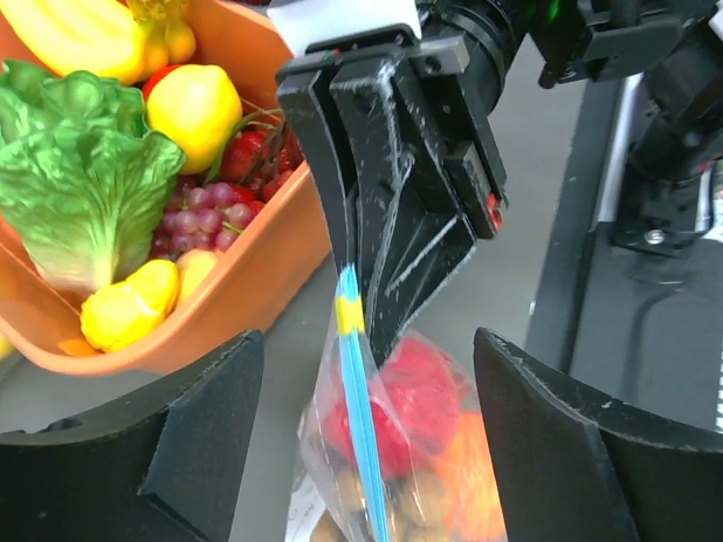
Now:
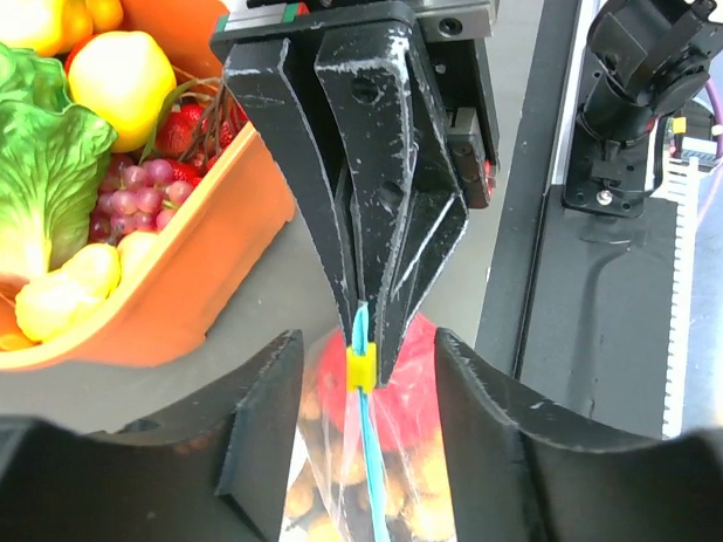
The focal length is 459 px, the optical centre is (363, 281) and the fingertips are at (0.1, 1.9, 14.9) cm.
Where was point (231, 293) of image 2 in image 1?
[276, 314]
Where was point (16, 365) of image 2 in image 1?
[80, 371]
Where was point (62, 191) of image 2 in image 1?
[134, 209]
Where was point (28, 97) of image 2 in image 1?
[114, 123]
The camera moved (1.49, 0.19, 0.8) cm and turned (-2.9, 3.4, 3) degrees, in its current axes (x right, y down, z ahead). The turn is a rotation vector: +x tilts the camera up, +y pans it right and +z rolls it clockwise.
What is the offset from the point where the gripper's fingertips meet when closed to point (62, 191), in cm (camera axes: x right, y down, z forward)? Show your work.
In image 1: (134, 209)
Lens distortion: small
With the camera's turn undone = (134, 209) rotated by (2.9, -3.4, -3) degrees = (92, 196)
Parallax in x = 92 − 62 = 30 px
Pixels from centre = 92 − 363 = -271 px
Depth = (focal length × move right − pixels from centre × move ahead) ÷ parallax = (459 × 1.49 − (-271) × 0.8) ÷ 30 = (683.91 − (-216.8)) ÷ 30 = 900.71 ÷ 30 = 30.0 cm
Right of the camera ≈ -20.0 cm
Down from the camera ≈ -6.0 cm
From the fingertips = (right, down, depth) − fingertips = (-20.0, -6.0, 30.0) − (0.1, 1.9, 14.9) = (-20.1, -7.9, 15.1) cm
Between the fingers? no
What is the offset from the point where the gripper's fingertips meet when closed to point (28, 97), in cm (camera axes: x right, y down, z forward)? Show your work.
In image 1: (114, 123)
Lens distortion: small
With the camera's turn undone = (114, 123) rotated by (2.9, -3.4, -3) degrees = (63, 105)
Parallax in x = 63 − 28 = 35 px
Pixels from centre = 63 − 363 = -300 px
Depth = (focal length × move right − pixels from centre × move ahead) ÷ parallax = (459 × 1.49 − (-300) × 0.8) ÷ 35 = (683.91 − (-240)) ÷ 35 = 923.91 ÷ 35 = 26.4 cm
Right of the camera ≈ -19.6 cm
Down from the camera ≈ -10.7 cm
From the fingertips = (right, down, depth) − fingertips = (-19.6, -10.7, 26.4) − (0.1, 1.9, 14.9) = (-19.7, -12.6, 11.5) cm
Between the fingers? no
